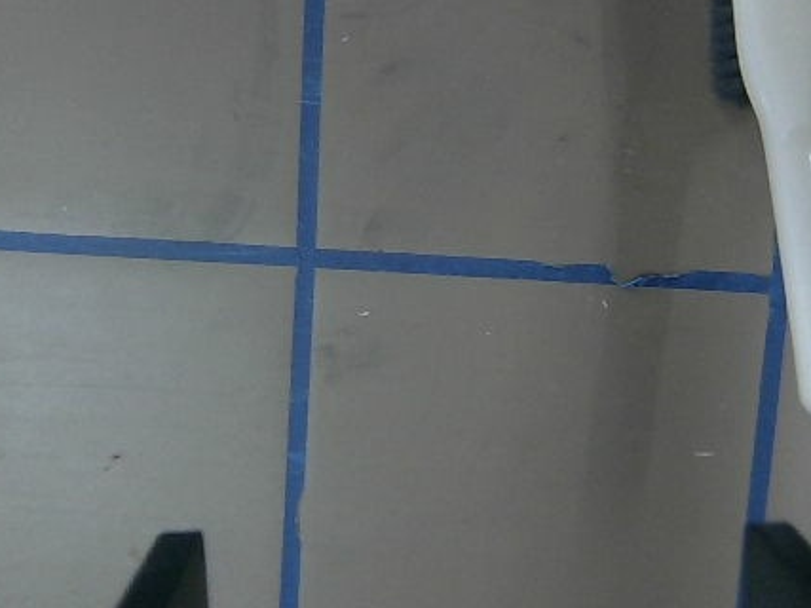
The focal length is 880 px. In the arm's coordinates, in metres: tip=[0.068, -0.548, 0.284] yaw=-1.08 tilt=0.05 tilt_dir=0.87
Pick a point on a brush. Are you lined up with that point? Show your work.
Brush: at (781, 57)
Going straight down, the gripper lands at: (441, 317)
Gap right in the picture ≈ 0.146 m
Gap up in the picture ≈ 0.118 m
Picture right, in the arm's axes = (cos(yaw), sin(yaw)) = (cos(-1.08), sin(-1.08)) = (0.471, -0.882)
Picture up, in the arm's axes = (-sin(yaw), cos(yaw)) = (0.882, 0.471)
Move = gap right × picture right + gap up × picture up = 0.146 × (0.471, -0.882) + 0.118 × (0.882, 0.471) = (0.173, -0.073) m
Target = tip + move = (0.068, -0.548) + (0.173, -0.073) = (0.241, -0.621) m
Distance to move = √(0.173² + (-0.073)²) = 0.188 m
Lined up (within 0.02 m)? 0.188 ≥ 0.02, so no
